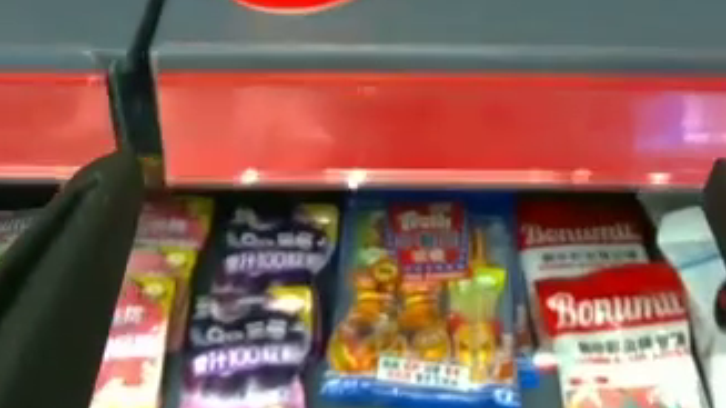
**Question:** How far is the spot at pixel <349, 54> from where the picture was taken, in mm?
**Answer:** It's about 253 millimetres away.

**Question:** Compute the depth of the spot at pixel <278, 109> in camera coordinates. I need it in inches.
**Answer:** I'd say 10 inches.

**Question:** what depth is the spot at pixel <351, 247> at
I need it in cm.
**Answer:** The depth is 66 centimetres.

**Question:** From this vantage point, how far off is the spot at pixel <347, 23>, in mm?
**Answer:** Its depth is about 264 millimetres.

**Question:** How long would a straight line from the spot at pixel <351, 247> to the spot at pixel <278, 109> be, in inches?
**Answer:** 16 inches

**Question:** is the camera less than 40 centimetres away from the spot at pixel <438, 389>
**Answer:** no

